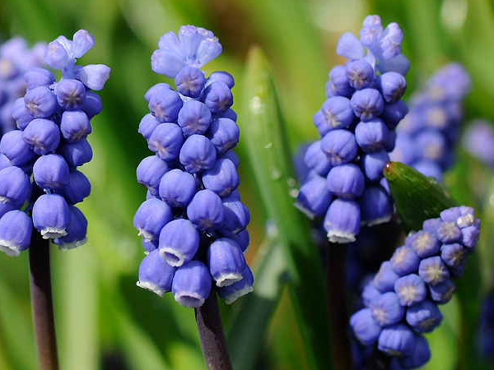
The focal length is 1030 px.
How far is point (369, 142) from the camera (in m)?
0.17
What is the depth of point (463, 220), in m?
0.17
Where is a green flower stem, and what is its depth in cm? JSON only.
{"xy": [341, 333], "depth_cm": 18.3}
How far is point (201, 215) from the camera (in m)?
0.15
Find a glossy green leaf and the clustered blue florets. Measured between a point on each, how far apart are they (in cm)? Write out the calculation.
Glossy green leaf: pixel (415, 196), depth ≈ 17.4 cm
Clustered blue florets: pixel (192, 178), depth ≈ 15.6 cm
Offset in the image plane ≈ 3.8 cm
Depth offset = 17.4 - 15.6 = 1.8 cm
Distance = sqrt(offset in the image plane^2 + depth offset^2) = sqrt(3.8^2 + 1.8^2) = 4.2 cm
